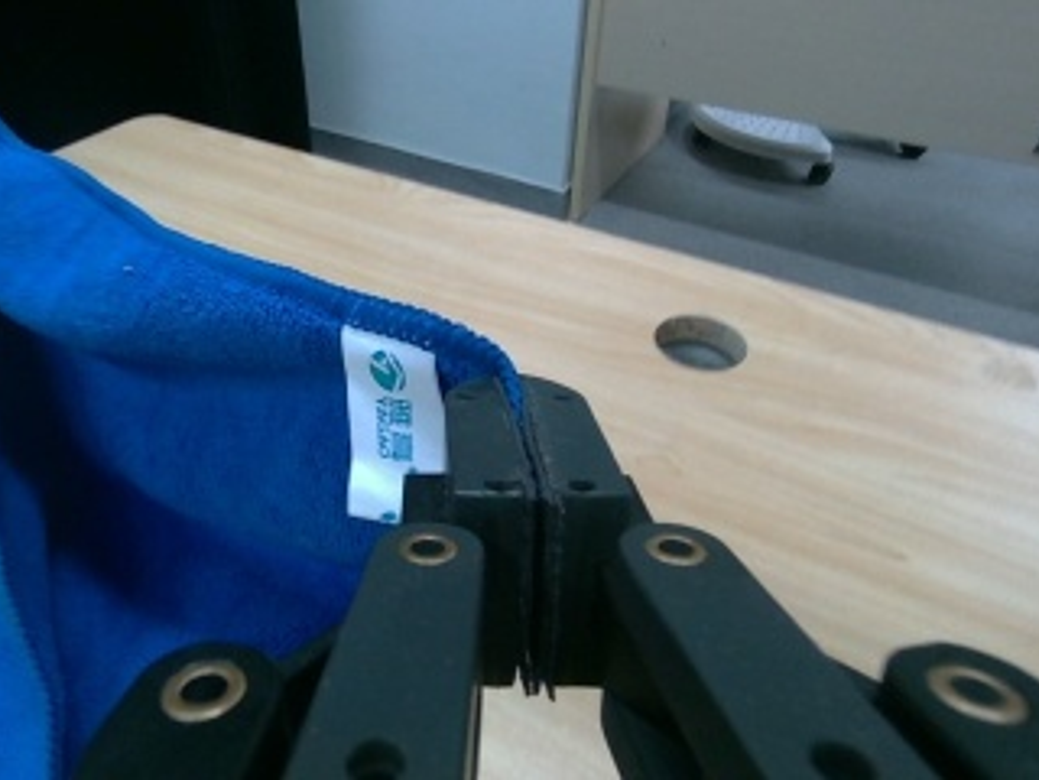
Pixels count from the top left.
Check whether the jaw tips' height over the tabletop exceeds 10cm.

yes

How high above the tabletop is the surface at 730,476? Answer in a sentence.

Its height is 0.0cm.

